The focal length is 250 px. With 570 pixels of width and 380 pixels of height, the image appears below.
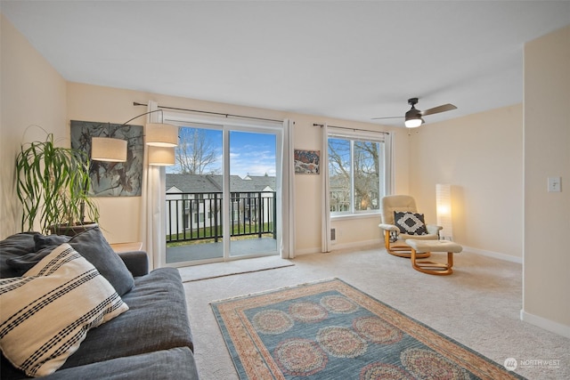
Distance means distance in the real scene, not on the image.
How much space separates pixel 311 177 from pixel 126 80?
290 centimetres

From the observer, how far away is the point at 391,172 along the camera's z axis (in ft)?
16.3

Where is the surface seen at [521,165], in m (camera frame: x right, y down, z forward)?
(3.46, -0.35, 3.67)

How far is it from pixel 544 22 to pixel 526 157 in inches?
39.9

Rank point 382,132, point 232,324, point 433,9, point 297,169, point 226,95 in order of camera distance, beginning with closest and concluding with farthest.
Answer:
point 433,9 → point 232,324 → point 226,95 → point 297,169 → point 382,132

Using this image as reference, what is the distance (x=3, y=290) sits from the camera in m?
0.94

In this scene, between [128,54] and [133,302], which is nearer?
[133,302]

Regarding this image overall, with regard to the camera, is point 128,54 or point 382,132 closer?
point 128,54

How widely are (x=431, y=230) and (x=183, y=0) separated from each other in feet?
13.9

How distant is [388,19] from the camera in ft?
5.99

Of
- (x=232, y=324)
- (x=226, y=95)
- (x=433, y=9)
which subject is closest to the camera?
(x=433, y=9)

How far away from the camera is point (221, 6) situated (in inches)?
67.2

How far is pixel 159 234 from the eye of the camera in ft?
10.8

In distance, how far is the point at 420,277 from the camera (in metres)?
3.15

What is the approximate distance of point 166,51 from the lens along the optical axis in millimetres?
2270

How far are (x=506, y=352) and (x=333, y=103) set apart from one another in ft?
10.6

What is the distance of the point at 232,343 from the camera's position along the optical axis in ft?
6.07

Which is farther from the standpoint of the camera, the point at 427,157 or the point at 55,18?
the point at 427,157

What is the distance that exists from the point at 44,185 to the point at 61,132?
1243 mm

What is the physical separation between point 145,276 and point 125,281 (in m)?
0.33

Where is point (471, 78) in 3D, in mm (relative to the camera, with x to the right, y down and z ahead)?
(2115, -1262, 2840)

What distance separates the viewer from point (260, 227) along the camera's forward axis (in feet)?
16.1

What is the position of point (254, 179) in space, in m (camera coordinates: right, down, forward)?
(-0.52, -0.18, 4.25)
